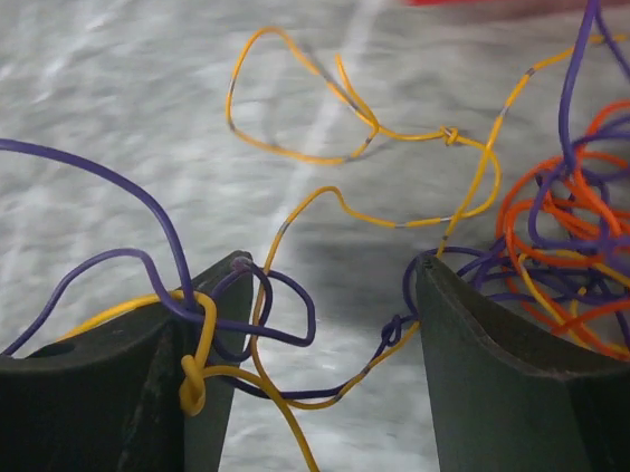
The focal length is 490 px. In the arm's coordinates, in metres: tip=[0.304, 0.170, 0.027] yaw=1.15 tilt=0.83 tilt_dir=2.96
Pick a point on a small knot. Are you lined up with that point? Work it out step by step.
Small knot: pixel (451, 134)
Spot straight below the gripper: (348, 251)
Error right in the image ~ 0.035 m
Error up in the image ~ 0.040 m
Image right, in the arm's axes = (cos(yaw), sin(yaw)) = (cos(1.15), sin(1.15)) = (0.408, 0.913)
Image up, in the arm's axes = (-sin(yaw), cos(yaw)) = (-0.913, 0.408)
Move = error right * image right + error up * image up = 0.035 * (0.408, 0.913) + 0.040 * (-0.913, 0.408) = (-0.022, 0.048) m
New position = tip + move = (0.304, 0.170) + (-0.022, 0.048) = (0.282, 0.218) m
Length of the move = sqrt((-0.022)**2 + 0.048**2) = 0.053 m
Lined up (within 0.02 m)? 0.053 >= 0.02, so no
